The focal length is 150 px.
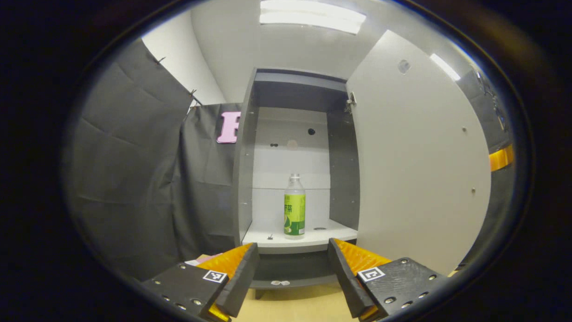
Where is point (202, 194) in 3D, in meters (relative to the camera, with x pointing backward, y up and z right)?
(-0.888, -0.257, -0.580)

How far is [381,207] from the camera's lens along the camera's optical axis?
295 mm

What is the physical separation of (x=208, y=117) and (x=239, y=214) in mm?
1185

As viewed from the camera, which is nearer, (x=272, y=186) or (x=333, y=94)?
(x=333, y=94)

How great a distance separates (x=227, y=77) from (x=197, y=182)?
2504 mm

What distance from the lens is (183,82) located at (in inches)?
53.40

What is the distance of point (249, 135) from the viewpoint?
1.626 feet

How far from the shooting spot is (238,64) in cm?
197.0

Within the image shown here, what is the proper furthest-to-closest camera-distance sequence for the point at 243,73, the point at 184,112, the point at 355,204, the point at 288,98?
the point at 243,73, the point at 184,112, the point at 288,98, the point at 355,204

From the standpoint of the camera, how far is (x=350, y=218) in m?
0.45

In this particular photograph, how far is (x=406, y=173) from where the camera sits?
8.99 inches

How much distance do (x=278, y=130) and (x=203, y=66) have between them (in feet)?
7.64

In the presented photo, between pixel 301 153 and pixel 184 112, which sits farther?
pixel 184 112

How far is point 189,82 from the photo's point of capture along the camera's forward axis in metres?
1.48

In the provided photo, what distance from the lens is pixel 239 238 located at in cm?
32.0

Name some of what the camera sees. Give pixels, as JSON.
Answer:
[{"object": "open cabinet", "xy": [246, 181]}]

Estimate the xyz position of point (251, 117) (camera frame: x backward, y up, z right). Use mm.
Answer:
(-490, 175, -122)

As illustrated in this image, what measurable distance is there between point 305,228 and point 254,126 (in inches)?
20.68
